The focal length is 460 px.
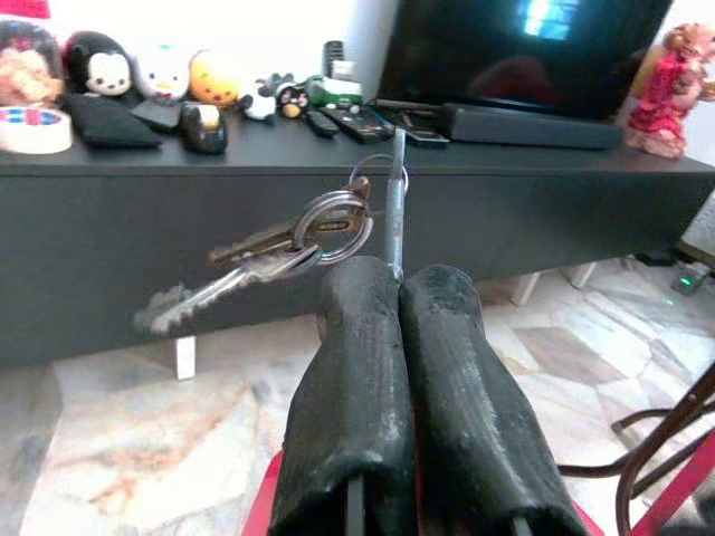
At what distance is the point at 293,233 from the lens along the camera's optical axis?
126mm

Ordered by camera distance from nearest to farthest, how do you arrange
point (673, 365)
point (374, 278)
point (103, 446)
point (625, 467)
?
point (374, 278)
point (625, 467)
point (103, 446)
point (673, 365)

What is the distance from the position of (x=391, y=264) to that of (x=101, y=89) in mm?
865

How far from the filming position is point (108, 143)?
0.631 metres

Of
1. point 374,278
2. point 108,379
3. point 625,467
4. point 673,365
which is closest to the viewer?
point 374,278

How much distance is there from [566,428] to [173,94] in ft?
3.765

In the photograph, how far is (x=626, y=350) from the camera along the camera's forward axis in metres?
1.438

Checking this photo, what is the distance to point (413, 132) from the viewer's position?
0.991 metres

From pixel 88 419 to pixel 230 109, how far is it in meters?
0.670

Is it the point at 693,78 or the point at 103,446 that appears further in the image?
the point at 693,78

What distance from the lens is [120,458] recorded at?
0.829m

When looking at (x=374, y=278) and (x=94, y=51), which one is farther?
(x=94, y=51)

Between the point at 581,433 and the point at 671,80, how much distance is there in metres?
1.199

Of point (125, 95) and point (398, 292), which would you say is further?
point (125, 95)

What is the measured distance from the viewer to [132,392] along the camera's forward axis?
37.36 inches

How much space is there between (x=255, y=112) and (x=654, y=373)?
4.483 ft

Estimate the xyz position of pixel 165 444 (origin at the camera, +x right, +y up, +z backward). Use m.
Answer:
(-0.368, -0.346, -0.868)

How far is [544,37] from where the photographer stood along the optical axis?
44.60 inches

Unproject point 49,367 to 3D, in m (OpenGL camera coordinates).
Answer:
(-0.651, -0.217, -0.955)

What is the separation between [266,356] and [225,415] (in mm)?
199

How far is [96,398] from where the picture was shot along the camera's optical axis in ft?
3.015

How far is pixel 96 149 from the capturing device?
0.622 metres

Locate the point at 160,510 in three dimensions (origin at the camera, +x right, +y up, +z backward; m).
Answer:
(-0.337, -0.421, -0.771)
